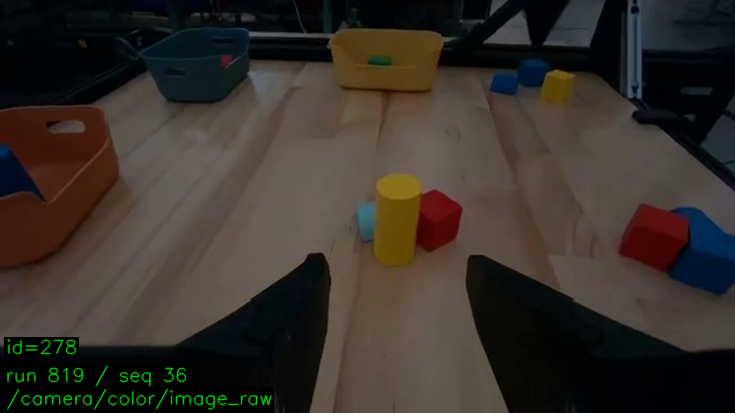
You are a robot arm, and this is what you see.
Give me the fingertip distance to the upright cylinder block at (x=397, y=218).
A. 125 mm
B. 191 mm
A

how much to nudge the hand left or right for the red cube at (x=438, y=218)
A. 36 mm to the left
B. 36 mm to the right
B

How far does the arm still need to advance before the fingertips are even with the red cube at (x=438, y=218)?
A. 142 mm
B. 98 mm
A

